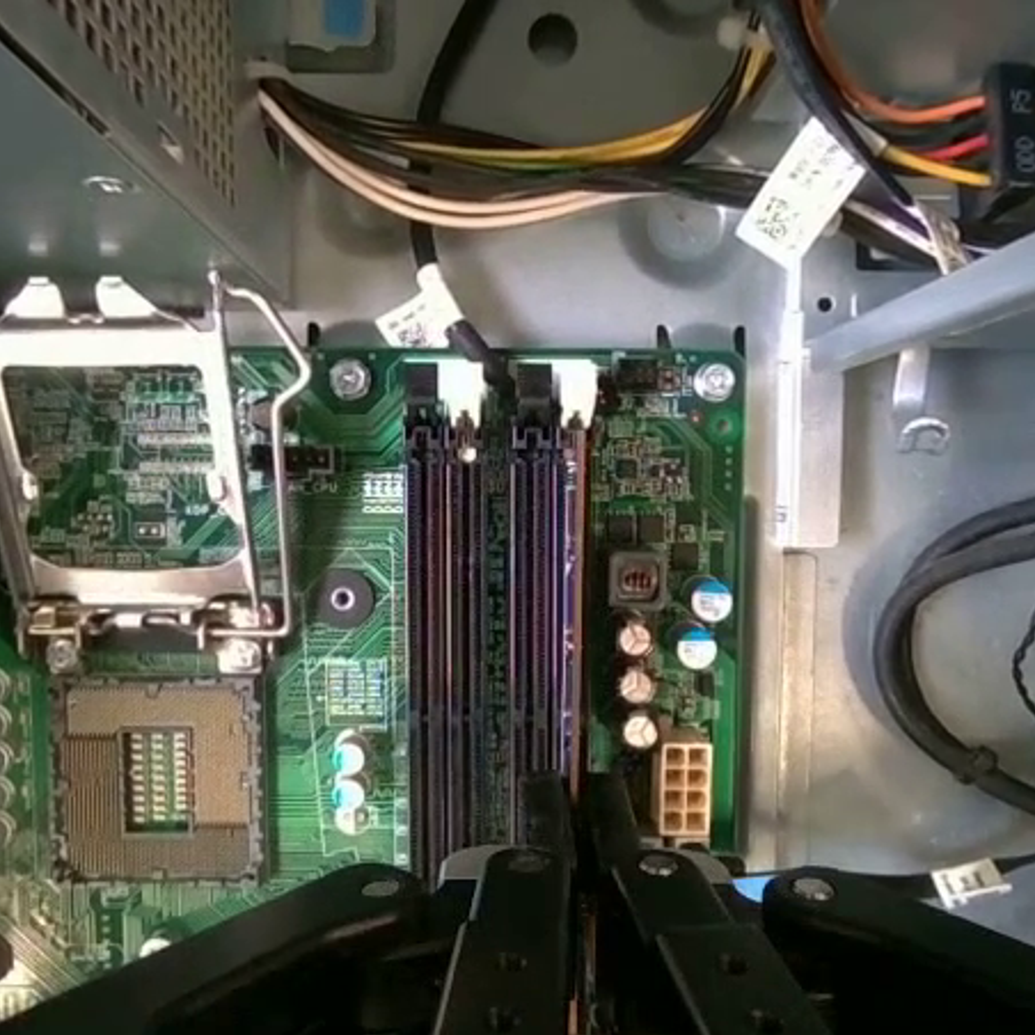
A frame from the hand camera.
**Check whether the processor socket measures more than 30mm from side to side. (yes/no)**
Yes.

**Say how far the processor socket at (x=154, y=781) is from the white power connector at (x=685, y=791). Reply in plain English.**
106mm or so.

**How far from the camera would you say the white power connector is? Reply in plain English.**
Looks like 174mm.

